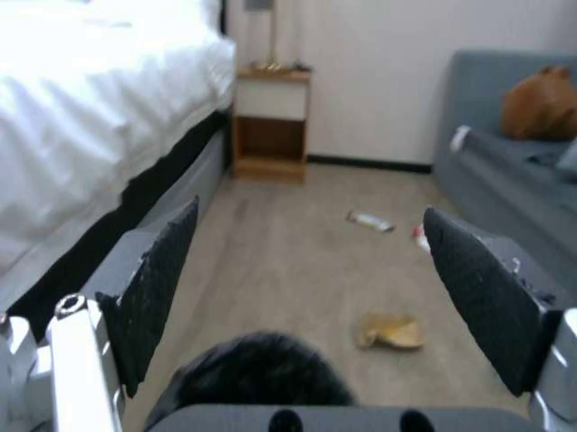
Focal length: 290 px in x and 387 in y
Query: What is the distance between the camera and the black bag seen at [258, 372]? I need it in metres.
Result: The camera is 0.429 metres from the black bag seen at [258, 372].
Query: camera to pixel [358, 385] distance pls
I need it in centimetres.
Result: I'd estimate 72.3 centimetres.
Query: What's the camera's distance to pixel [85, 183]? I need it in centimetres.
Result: Roughly 51.1 centimetres from the viewpoint.
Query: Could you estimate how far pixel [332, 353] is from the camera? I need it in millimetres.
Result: Depth: 791 millimetres.
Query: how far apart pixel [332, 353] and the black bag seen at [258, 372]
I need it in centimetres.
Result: About 41.1 centimetres.
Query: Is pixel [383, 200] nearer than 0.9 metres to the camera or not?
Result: Nope
